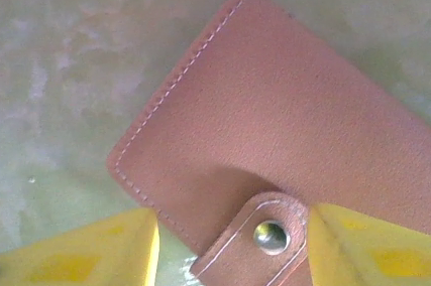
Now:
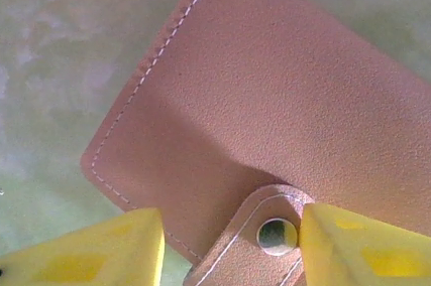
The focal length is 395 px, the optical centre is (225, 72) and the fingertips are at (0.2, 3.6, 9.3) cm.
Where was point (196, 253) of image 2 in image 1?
[201, 246]
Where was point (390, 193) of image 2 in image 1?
[375, 204]
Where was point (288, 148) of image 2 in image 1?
[288, 161]
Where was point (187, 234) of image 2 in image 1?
[194, 228]
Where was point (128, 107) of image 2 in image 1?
[152, 116]
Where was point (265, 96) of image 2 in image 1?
[272, 114]
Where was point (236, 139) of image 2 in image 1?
[244, 150]
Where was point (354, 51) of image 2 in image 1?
[351, 82]
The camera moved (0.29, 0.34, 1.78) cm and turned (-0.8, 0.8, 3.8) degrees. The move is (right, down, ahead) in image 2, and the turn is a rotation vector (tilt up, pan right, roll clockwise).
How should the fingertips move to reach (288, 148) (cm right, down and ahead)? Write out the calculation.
Same point in image 1: (288, 161)
Lens distortion: small
With the camera's turn undone = (288, 161) rotated by (0.8, -0.8, -3.8) degrees = (288, 151)
Disparity in y = 151 − 148 = 3 px, too small to triangulate
Depth by eye ≈ 9.4 cm
Right of the camera = (x − centre x) × depth / focal length = (288 − 225) × 9.4 / 395 = 1.5 cm
Down from the camera = (y − centre y) × depth / focal length = (148 − 72) × 9.4 / 395 = 1.8 cm
From the fingertips = (right, down, depth) − fingertips = (1.5, 1.8, 9.4) − (0.2, 3.6, 9.3) = (1.3, -1.8, 0.1) cm
Between the fingers? maybe
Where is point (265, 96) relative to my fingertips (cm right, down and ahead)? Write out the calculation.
Same point in image 1: (272, 114)
Lens distortion: small
With the camera's turn undone = (272, 114) rotated by (0.8, -0.8, -3.8) degrees = (269, 105)
Disparity in y = 105 − 96 = 9 px, too small to triangulate
Depth by eye ≈ 9.4 cm
Right of the camera = (x − centre x) × depth / focal length = (265 − 225) × 9.4 / 395 = 1.0 cm
Down from the camera = (y − centre y) × depth / focal length = (96 − 72) × 9.4 / 395 = 0.6 cm
From the fingertips = (right, down, depth) − fingertips = (1.0, 0.6, 9.4) − (0.2, 3.6, 9.3) = (0.8, -3.0, 0.1) cm
Between the fingers? no
